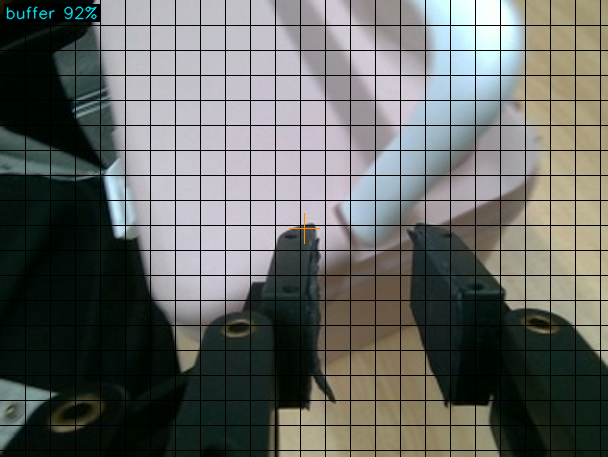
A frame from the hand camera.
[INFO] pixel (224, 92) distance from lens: 0.208 m
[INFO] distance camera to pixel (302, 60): 0.208 m
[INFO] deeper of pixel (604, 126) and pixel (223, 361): pixel (604, 126)
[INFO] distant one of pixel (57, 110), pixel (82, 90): pixel (82, 90)
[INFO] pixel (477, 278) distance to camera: 0.074 m
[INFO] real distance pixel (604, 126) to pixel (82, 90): 1.307 m
